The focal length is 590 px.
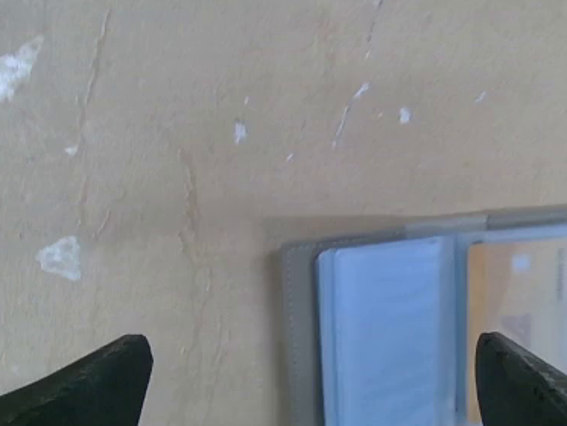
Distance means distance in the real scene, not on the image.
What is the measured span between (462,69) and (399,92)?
0.032m

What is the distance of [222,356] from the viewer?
0.253 m

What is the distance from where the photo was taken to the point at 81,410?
0.362ft

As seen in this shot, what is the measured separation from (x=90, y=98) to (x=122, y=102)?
1.1 centimetres

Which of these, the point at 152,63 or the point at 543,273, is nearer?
the point at 152,63

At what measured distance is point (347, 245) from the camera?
0.247 meters

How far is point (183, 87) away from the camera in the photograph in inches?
9.38

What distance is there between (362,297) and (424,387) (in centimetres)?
5.3

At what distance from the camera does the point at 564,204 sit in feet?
0.896

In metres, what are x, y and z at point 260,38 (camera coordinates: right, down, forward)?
(-0.008, -0.069, 0.241)

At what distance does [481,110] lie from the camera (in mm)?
261

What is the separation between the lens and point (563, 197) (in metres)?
0.273

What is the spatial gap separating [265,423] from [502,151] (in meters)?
0.163

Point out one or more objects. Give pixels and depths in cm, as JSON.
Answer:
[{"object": "open card holder", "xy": [298, 350], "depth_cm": 25.8}]

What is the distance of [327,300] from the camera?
244mm

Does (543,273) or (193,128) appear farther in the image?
(543,273)

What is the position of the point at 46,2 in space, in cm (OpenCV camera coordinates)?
(-8.5, -7.6, 22.7)
